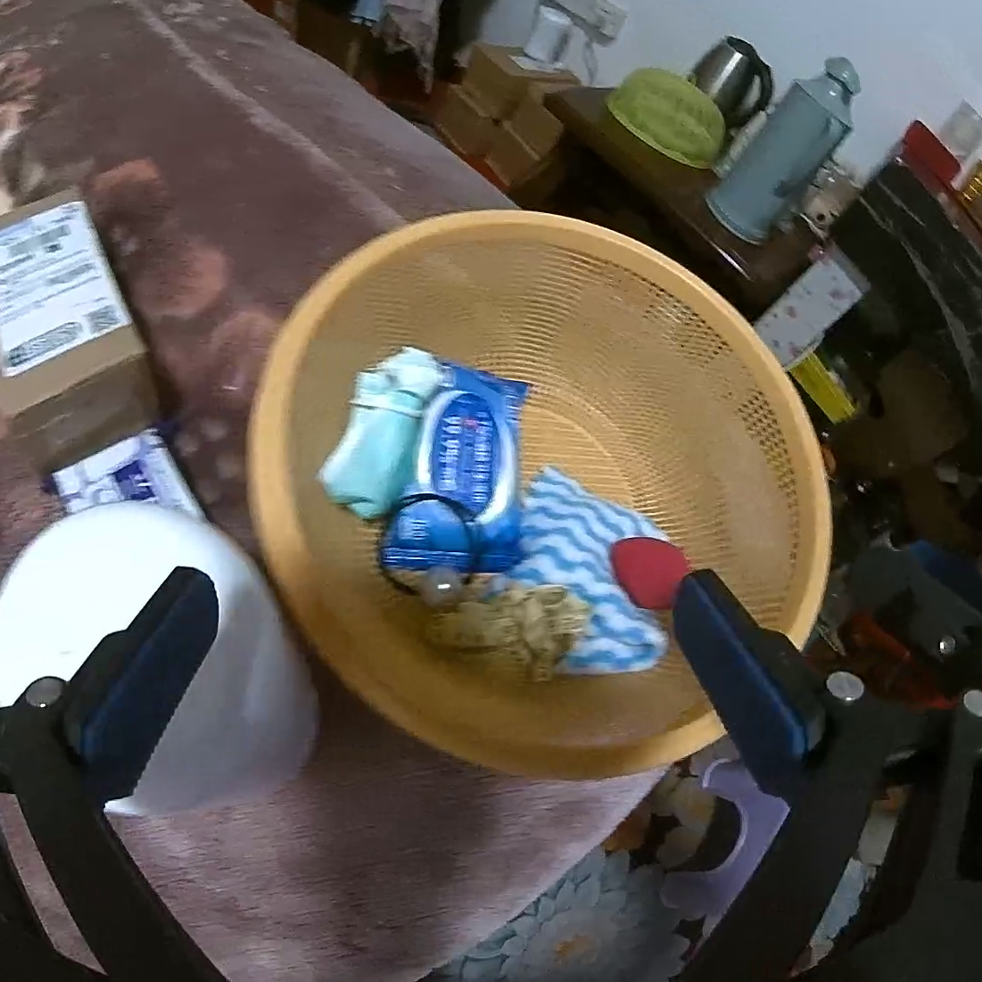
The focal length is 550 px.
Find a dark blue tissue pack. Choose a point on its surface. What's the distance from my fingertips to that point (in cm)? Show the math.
Where the fingertips would meet: at (451, 562), depth ≈ 13.1 cm
Dark blue tissue pack: at (465, 457), depth ≈ 28.8 cm
Forward = object depth − fingertip depth = 28.8 − 13.1 = 15.7 cm
Right of the fingertips ≈ 0.7 cm
Down from the fingertips ≈ -1.5 cm
Distance = √(forward² + right² + down²) = √(15.7² + 0.7² + (-1.5)²) = 15.8 cm
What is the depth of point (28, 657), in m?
0.113
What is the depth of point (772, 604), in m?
0.225
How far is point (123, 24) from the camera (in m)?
0.468
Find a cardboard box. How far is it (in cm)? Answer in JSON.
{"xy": [499, 75], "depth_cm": 120.8}
